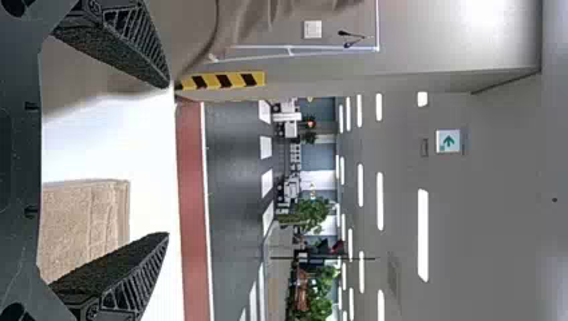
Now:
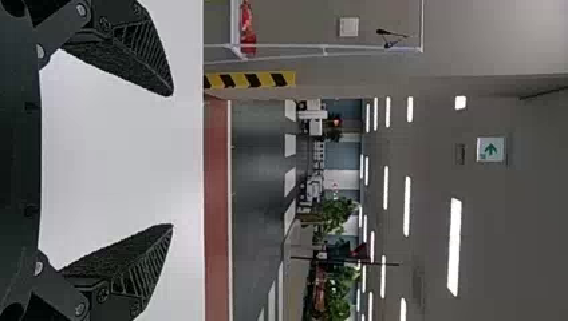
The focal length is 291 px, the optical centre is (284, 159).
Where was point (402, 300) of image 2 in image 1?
[380, 292]
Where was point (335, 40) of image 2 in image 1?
[300, 42]
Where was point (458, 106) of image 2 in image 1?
[421, 103]
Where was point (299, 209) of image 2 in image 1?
[277, 210]
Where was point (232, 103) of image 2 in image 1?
[205, 105]
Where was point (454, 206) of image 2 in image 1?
[421, 197]
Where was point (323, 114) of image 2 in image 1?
[297, 116]
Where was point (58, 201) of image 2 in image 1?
[56, 156]
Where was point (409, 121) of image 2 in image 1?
[378, 119]
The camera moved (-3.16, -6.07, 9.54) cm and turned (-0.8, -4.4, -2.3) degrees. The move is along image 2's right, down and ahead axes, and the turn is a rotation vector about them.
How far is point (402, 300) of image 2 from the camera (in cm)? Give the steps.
Match in image 1: (380, 292)
Lens distortion: small
With the camera's turn undone = (380, 292) rotated by (0.8, 4.4, 2.3) degrees = (399, 295)
Shift in y = 295 - 300 = -5 px, too small to triangulate
Depth by eye ≈ 632.0 cm
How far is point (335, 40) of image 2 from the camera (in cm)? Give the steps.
Match in image 1: (300, 42)
Lens distortion: small
With the camera's turn undone = (300, 42) rotated by (0.8, 4.4, 2.3) degrees = (328, 38)
Shift in x = 328 - 335 = -7 px, too small to triangulate
Depth by eye ≈ 194.5 cm
